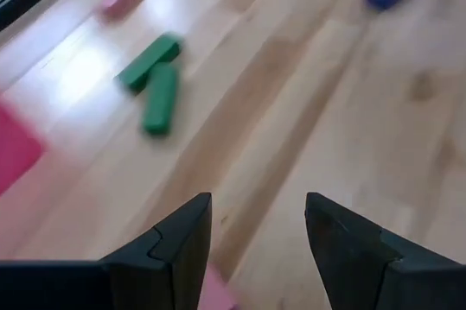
Does reaching the green block at (162, 51) mean moving the hand left or right? Tell me briefly.

Left, I think.

In the wrist cam view, is the green block at (162, 51) up or down from where the gripper points, and by how much? Tell me briefly.

Target offset 60 mm up.

how far do I still have to push forward to be even with the green block at (162, 51)
Tell me briefly.

Close to 202 mm.

